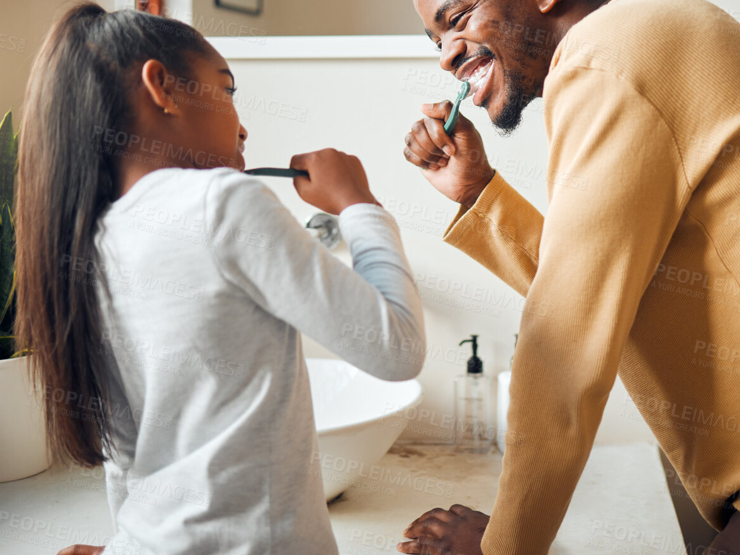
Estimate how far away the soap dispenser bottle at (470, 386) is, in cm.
143.0
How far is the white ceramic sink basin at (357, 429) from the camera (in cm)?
124.1
